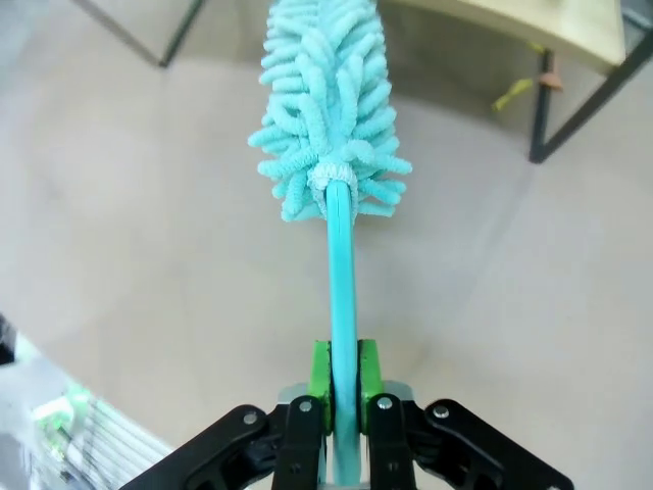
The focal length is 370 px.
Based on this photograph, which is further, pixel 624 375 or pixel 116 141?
pixel 116 141

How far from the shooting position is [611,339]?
0.868 ft

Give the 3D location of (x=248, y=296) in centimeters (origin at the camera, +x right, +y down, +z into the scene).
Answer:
(-6.8, 3.9, 32.7)

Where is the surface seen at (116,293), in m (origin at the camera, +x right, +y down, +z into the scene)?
(-0.225, 0.043, 0.355)

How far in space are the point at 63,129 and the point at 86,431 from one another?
0.508 meters

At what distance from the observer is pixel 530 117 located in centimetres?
28.8

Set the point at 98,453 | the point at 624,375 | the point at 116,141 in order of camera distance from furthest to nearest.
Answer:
1. the point at 98,453
2. the point at 116,141
3. the point at 624,375

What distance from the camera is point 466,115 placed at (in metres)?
0.299

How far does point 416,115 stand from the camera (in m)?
0.308

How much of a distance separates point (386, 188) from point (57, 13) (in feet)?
2.212

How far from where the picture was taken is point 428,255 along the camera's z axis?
30.1 centimetres

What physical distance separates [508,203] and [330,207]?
0.727 ft

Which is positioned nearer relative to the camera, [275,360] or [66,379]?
[275,360]

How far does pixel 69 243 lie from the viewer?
1.221ft

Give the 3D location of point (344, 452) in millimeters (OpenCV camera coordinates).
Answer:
(7, 69, 116)

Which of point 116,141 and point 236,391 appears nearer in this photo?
point 236,391

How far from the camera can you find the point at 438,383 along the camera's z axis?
0.294m

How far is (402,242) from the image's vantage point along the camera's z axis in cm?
30.6

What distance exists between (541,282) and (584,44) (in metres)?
0.207

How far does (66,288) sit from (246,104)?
1.000 ft

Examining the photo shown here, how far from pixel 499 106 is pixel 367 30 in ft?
0.657

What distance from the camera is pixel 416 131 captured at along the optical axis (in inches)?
12.10

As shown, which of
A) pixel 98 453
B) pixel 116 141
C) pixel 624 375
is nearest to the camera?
pixel 624 375
